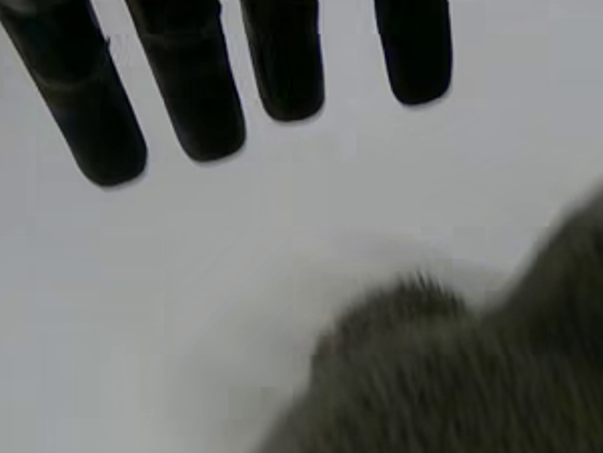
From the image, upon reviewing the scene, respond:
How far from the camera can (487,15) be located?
43.6 cm

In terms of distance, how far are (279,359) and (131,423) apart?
7.6 centimetres

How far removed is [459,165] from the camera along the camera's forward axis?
39.1 centimetres

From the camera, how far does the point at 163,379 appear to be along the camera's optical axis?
1.253 feet

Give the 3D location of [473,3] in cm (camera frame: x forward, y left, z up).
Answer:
(44.4, -9.6, 12.3)

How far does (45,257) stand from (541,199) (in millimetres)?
283

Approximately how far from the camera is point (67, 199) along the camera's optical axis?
1.644 feet

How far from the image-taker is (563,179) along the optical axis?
360 millimetres

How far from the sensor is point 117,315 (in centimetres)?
41.9

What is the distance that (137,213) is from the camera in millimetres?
463

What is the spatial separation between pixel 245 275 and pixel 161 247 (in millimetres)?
59

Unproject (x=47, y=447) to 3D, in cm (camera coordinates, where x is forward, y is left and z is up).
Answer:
(38.8, 12.1, -10.7)

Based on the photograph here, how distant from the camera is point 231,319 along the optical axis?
389mm

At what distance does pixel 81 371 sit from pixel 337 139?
0.586ft

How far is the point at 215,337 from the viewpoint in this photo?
1.263ft

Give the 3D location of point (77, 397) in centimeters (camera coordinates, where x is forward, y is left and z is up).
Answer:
(39.8, 10.9, -8.5)

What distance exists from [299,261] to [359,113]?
0.10m

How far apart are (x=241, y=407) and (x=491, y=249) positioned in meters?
0.14
